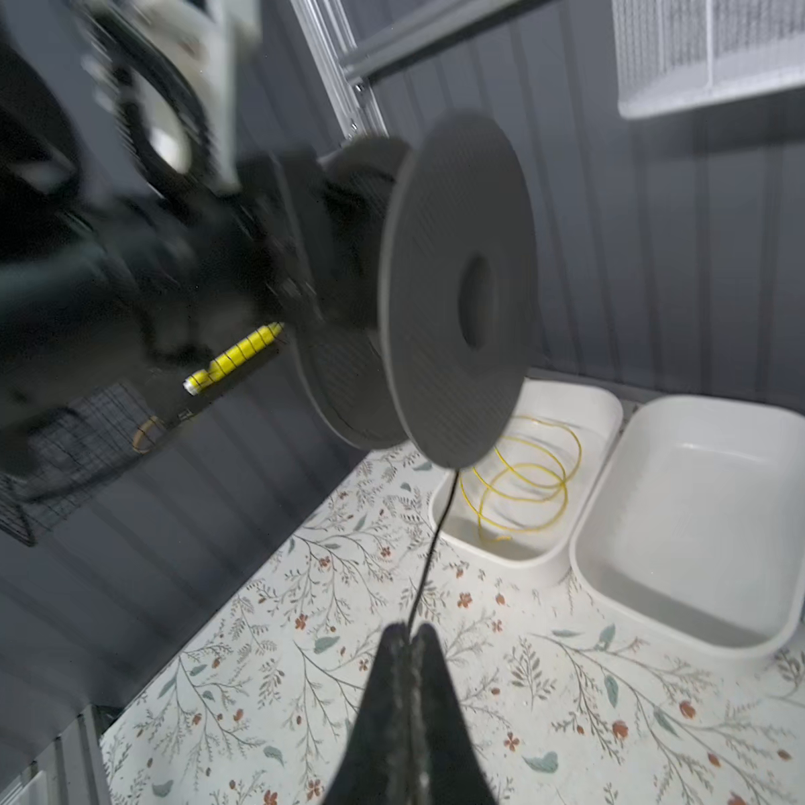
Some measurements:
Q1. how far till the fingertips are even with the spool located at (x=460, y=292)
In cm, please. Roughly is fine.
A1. 20cm

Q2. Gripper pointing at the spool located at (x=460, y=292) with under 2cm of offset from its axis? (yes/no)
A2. no

